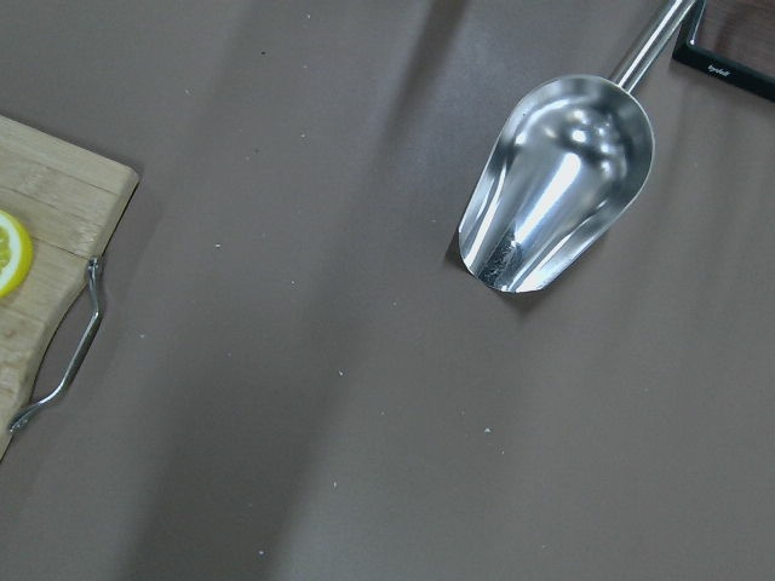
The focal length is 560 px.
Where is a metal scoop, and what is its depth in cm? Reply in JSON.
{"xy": [556, 201], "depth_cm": 36.7}
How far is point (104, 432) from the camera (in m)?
0.35
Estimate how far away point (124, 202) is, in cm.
36.8
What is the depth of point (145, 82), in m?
0.39
